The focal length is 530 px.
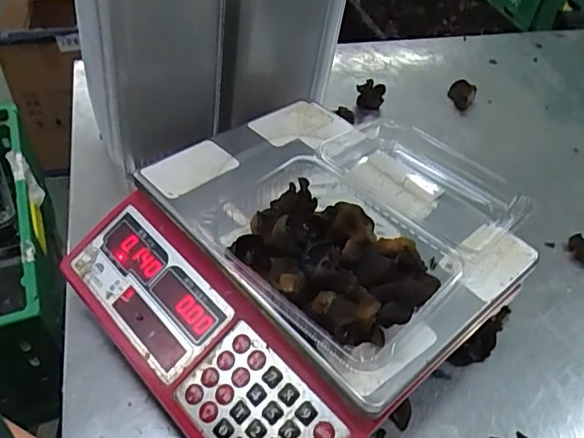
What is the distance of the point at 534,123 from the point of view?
77.7 centimetres

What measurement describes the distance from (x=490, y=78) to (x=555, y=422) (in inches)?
24.24

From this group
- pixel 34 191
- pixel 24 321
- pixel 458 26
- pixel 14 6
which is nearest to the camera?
pixel 24 321

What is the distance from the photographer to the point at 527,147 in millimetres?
741

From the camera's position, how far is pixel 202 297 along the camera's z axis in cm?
43.1

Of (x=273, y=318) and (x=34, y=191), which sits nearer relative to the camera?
(x=273, y=318)

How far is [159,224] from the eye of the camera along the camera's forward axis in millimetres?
467

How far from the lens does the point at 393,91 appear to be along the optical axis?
2.587ft

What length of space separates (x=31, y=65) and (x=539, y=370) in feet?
4.415

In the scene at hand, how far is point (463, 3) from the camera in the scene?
1276mm

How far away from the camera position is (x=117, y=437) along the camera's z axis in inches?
16.57

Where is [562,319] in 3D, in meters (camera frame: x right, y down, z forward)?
(0.277, 0.103, 0.537)

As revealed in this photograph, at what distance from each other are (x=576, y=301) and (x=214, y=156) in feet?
1.330

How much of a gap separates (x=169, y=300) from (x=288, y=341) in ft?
0.379

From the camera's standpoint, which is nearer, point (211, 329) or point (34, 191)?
point (211, 329)

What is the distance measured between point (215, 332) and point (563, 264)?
1.332 ft

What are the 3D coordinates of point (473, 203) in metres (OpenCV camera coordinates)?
(0.166, -0.014, 0.482)

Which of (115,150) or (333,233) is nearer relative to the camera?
(333,233)

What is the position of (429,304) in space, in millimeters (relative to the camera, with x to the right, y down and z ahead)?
(95, 59, 365)

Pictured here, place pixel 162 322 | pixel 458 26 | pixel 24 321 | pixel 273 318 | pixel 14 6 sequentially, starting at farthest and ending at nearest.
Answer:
pixel 14 6 > pixel 458 26 > pixel 24 321 > pixel 162 322 > pixel 273 318

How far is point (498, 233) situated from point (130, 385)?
1.126 feet

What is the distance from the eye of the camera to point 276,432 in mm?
372

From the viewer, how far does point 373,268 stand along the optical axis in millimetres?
378
